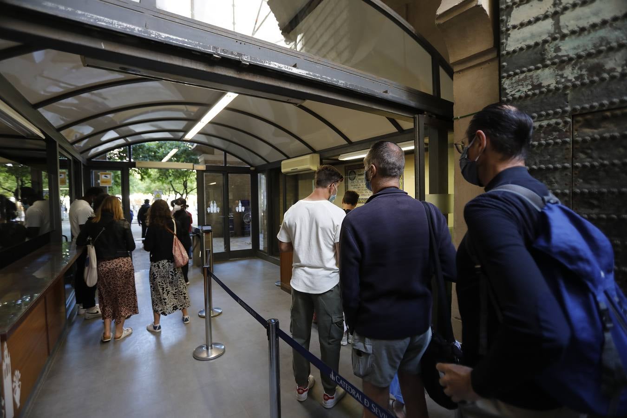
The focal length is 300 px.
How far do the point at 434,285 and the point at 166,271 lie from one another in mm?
3425

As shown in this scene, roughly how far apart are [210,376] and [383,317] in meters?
2.35

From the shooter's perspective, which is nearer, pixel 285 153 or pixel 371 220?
pixel 371 220

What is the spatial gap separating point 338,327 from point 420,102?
222 centimetres

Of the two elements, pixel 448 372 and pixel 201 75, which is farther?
pixel 201 75

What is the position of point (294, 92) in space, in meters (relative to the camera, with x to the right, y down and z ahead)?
(-0.14, -0.88, 2.29)

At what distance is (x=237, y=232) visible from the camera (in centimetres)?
948

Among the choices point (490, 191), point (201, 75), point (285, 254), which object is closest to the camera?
point (490, 191)

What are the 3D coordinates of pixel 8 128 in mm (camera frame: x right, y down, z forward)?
(-3214, -843, 3184)

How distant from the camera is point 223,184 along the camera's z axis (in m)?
9.19

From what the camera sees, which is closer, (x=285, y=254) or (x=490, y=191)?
(x=490, y=191)

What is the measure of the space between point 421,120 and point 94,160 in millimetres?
8403

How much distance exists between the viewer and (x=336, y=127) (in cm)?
551

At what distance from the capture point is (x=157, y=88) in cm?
456

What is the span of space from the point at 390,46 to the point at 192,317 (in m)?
4.69

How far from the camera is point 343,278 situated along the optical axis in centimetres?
168

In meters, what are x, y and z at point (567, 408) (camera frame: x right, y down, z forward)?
(0.72, 0.57, 0.86)

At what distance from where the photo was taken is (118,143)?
7.73 m

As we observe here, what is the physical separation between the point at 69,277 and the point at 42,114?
103 inches

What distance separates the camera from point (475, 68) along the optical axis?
9.26 ft

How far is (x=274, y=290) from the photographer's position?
6.01 meters

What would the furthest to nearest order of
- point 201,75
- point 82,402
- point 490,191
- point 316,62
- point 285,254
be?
point 285,254 > point 82,402 > point 316,62 > point 201,75 > point 490,191

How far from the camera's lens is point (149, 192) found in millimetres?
37625
